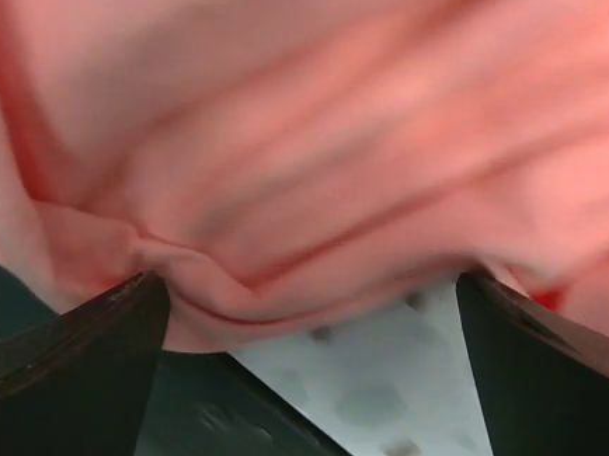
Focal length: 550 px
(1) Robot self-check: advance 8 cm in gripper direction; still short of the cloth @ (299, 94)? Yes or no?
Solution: no
